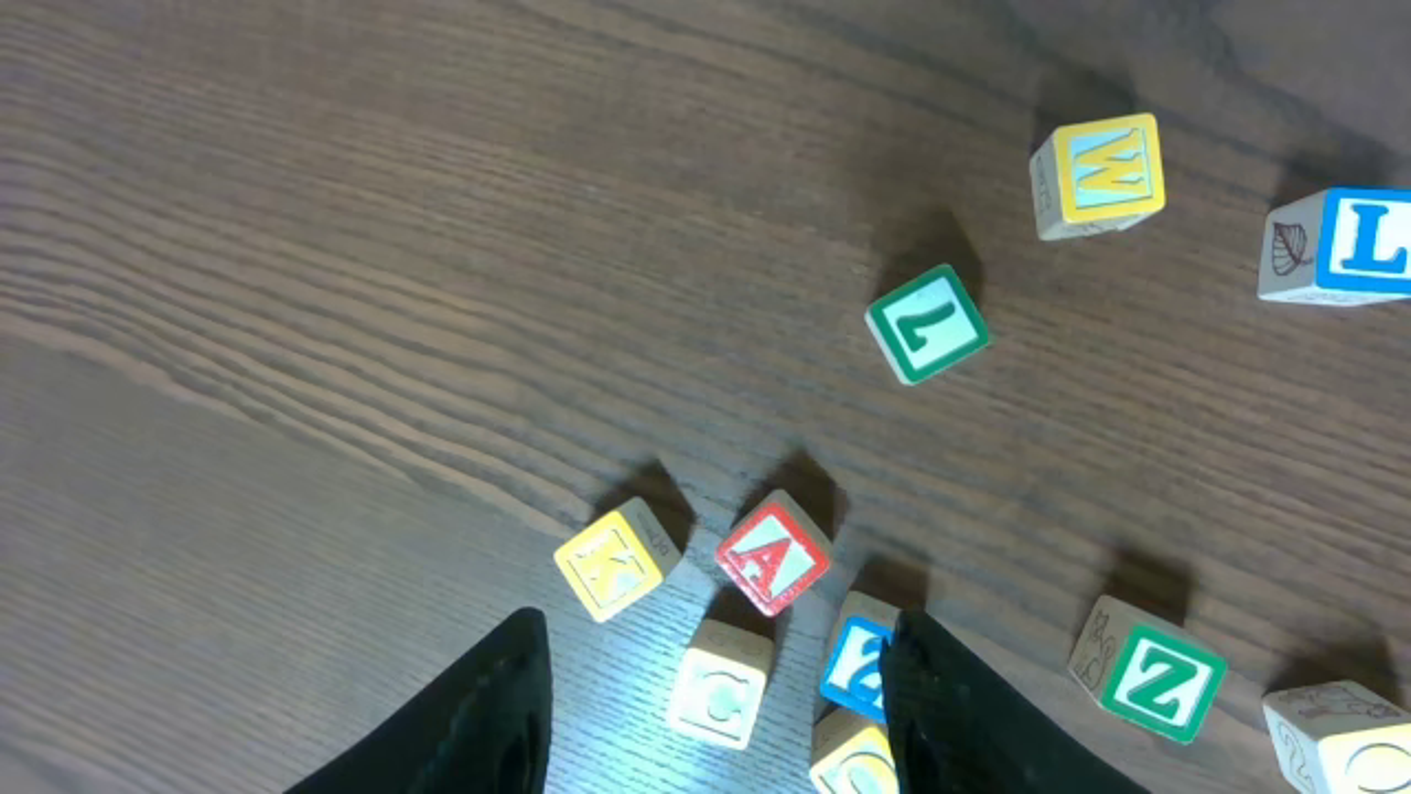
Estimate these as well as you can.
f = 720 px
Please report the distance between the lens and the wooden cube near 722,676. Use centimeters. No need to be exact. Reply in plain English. The wooden cube near 722,676 lies at roughly 24 centimeters from the camera.
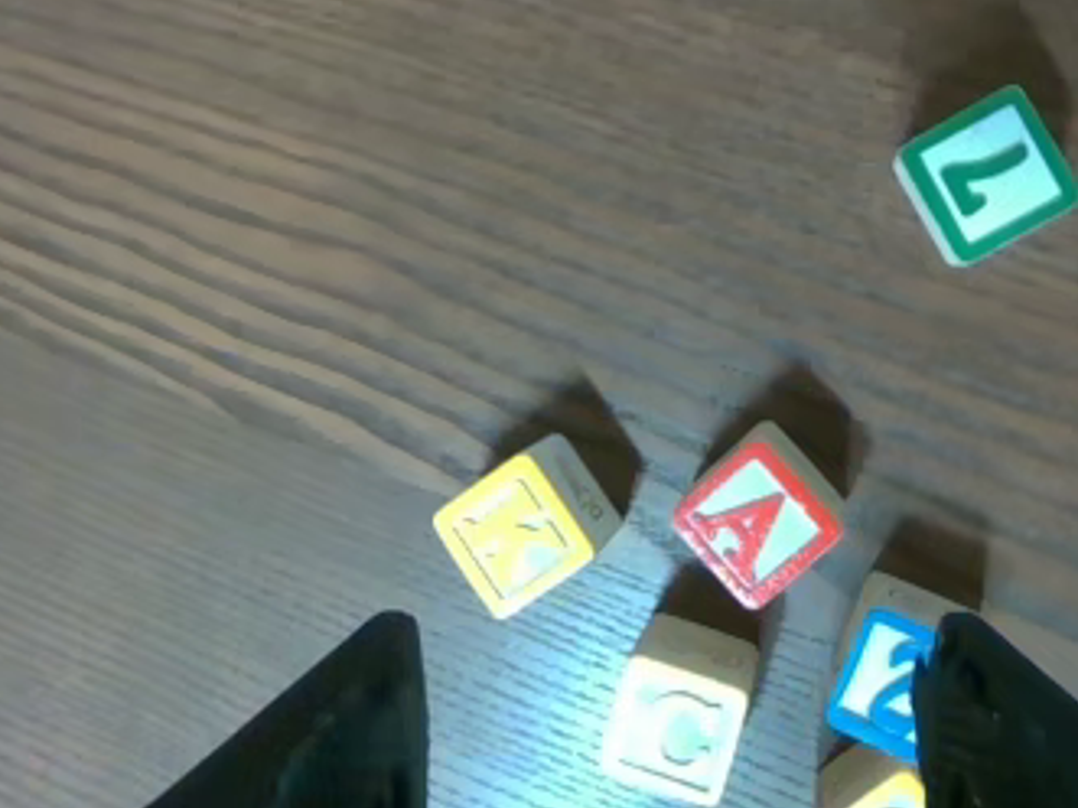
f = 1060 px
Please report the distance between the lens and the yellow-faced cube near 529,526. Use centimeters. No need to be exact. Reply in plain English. The yellow-faced cube near 529,526 lies at roughly 25 centimeters from the camera.
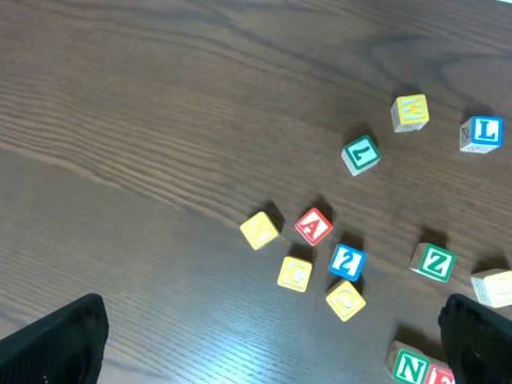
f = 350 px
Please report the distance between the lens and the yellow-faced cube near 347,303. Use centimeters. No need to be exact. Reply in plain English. The yellow-faced cube near 347,303 lies at roughly 35 centimeters from the camera.
